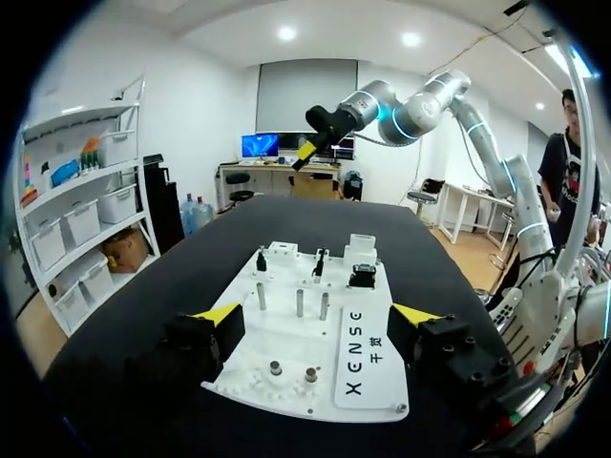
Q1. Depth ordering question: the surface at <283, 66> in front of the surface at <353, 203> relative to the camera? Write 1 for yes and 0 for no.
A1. 0

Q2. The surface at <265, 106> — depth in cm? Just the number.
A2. 290.0

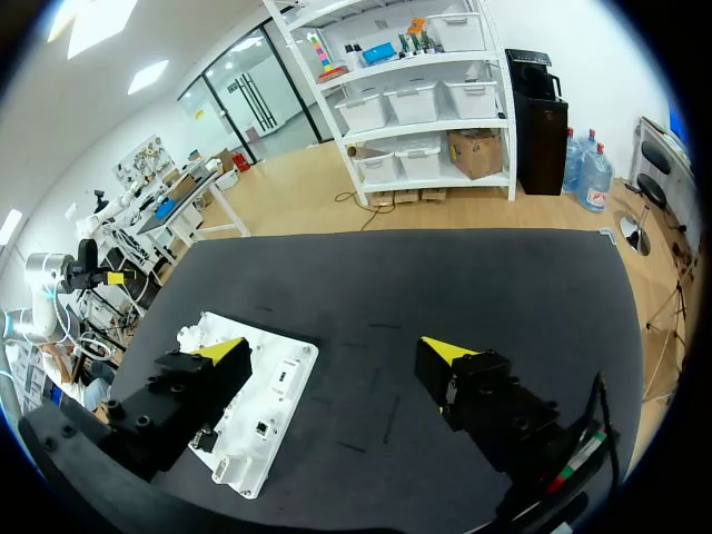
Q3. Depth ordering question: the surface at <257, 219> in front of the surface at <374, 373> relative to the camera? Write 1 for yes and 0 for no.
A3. 0

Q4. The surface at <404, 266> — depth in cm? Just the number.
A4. 34.8

